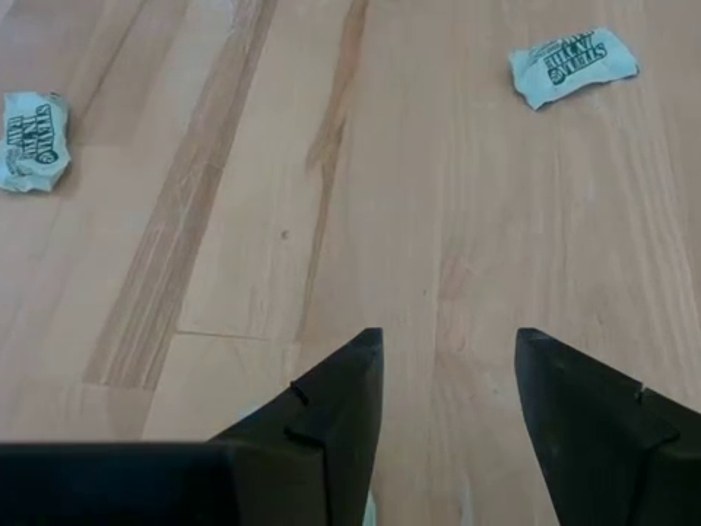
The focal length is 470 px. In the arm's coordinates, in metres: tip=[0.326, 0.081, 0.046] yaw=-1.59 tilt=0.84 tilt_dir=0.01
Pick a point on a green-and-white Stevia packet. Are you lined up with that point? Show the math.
Green-and-white Stevia packet: at (31, 159)
Going straight down, the gripper lands at: (440, 395)
Gap right in the picture ≈ -0.168 m
Gap up in the picture ≈ 0.095 m
Picture right, in the arm's axes = (cos(yaw), sin(yaw)) = (cos(-1.59), sin(-1.59)) = (-0.019, -1.000)
Picture up, in the arm's axes = (-sin(yaw), cos(yaw)) = (1.000, -0.019)
Move = gap right · picture right + gap up · picture up = -0.168 · (-0.019, -1.000) + 0.095 · (1.000, -0.019) = (0.098, 0.166) m
Target = tip + move = (0.326, 0.081) + (0.098, 0.166) = (0.424, 0.247) m
Distance to move = √(0.098² + 0.166²) = 0.193 m
Lined up (within 0.02 m)? 0.193 ≥ 0.02, so no
